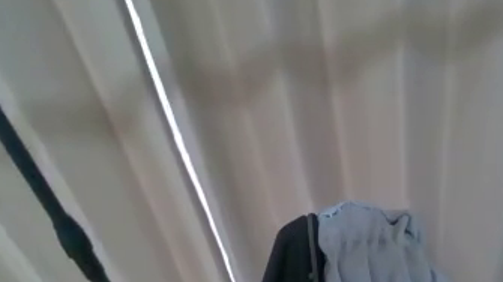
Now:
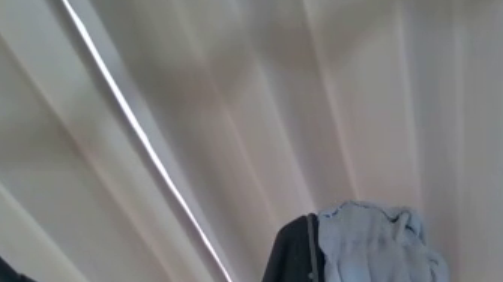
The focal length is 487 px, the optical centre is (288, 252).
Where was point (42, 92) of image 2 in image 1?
[93, 76]
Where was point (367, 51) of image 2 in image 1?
[371, 76]
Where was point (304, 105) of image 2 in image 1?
[313, 115]
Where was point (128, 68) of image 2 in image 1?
[171, 64]
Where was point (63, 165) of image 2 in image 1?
[99, 142]
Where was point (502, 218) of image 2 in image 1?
[476, 238]
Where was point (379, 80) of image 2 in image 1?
[379, 101]
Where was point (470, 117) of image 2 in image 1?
[454, 144]
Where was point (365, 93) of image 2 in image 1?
[366, 111]
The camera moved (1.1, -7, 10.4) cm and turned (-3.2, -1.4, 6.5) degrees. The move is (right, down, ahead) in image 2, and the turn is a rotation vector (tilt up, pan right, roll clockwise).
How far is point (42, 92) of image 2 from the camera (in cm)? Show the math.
In image 1: (93, 76)
Lens distortion: small
Without the rotation = (93, 76) rotated by (3.2, 1.4, -6.5) degrees = (82, 70)
Parallax in x = 82 - 42 = 40 px
Pixels from centre = 82 - 288 = -206 px
Depth = (focal length · move right - pixels from centre · move ahead) / parallax = (487 · 1.1 - (-206) · 10.4) / 40 = (535.7 - (-2142.4)) / 40 = 2678.1 / 40 = 67.0 cm
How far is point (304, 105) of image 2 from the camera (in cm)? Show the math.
In image 1: (313, 115)
Lens distortion: small
Without the rotation = (313, 115) rotated by (3.2, 1.4, -6.5) degrees = (308, 82)
Parallax in y = 82 - 105 = -23 px
Pixels from centre = 82 - 252 = -170 px
Depth = (focal length · move down - pixels from centre · move ahead) / parallax = (487 · (-7) - (-170) · 10.4) / (-23) = (-3409 - (-1768)) / (-23) = -1641 / (-23) = 71.3 cm
